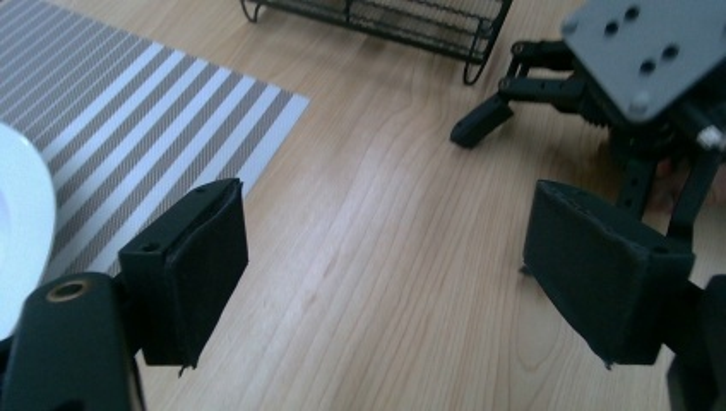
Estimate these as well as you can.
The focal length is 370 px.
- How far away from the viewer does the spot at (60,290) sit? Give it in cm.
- 6.8 cm.
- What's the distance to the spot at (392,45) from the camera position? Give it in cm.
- 30.8 cm.
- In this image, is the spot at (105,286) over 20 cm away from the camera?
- No.
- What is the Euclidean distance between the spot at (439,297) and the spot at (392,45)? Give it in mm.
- 208 mm.
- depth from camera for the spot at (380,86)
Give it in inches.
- 11.3 in.
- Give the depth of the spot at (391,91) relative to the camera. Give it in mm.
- 286 mm.
